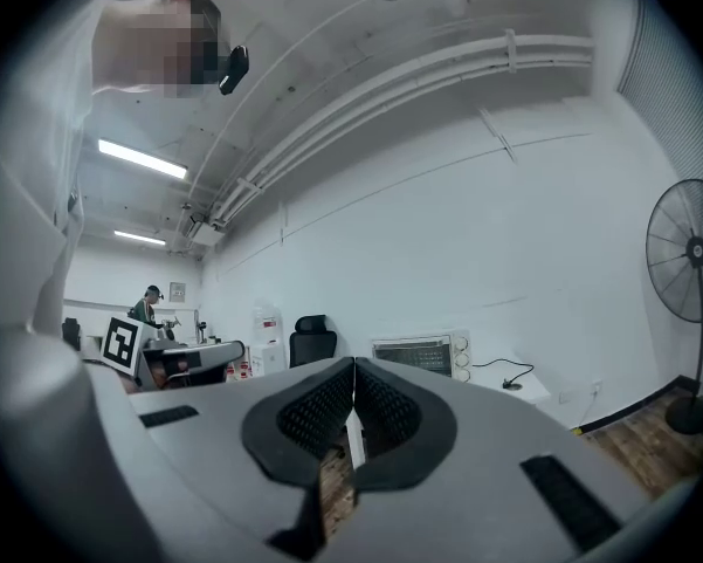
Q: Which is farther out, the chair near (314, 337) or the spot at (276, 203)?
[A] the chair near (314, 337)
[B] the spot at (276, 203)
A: [B] the spot at (276, 203)
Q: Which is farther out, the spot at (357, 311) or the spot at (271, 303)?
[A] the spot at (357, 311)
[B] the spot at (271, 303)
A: [B] the spot at (271, 303)
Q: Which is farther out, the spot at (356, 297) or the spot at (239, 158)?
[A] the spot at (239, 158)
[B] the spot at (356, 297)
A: [A] the spot at (239, 158)
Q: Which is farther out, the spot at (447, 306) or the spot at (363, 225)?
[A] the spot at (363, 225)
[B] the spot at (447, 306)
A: [A] the spot at (363, 225)
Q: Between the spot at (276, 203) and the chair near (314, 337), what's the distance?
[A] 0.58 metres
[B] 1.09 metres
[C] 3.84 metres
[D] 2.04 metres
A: [D] 2.04 metres
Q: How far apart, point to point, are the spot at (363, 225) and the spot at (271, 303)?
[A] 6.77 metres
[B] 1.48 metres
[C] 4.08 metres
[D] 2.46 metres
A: [B] 1.48 metres
